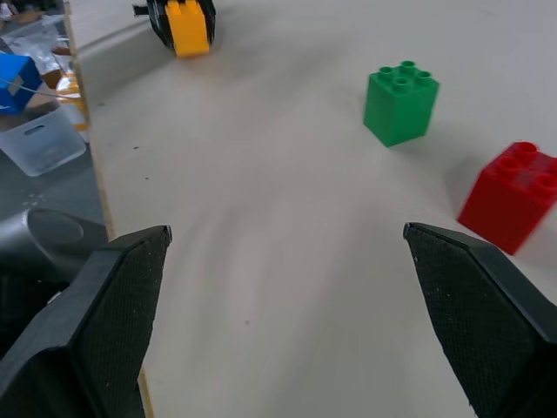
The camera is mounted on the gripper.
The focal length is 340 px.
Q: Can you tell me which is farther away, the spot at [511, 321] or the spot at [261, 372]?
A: the spot at [261, 372]
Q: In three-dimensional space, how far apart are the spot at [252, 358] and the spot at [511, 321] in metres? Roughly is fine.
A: 0.11 m
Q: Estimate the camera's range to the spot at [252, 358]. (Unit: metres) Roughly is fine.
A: 0.15 m
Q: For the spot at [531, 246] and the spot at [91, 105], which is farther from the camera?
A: the spot at [91, 105]
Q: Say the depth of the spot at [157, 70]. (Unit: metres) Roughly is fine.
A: 0.33 m
